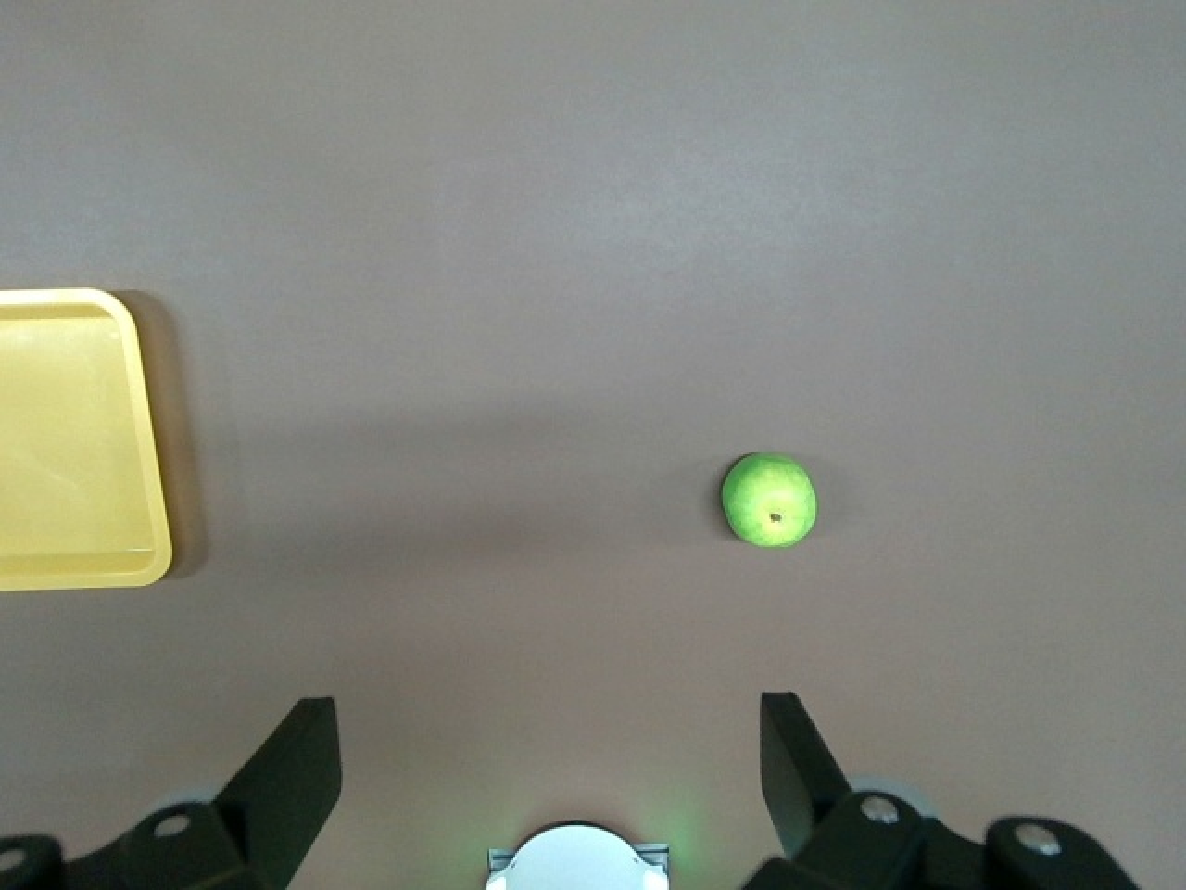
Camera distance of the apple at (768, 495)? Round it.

It's roughly 59 cm from the lens.

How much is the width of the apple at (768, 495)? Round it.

It's about 8 cm across.

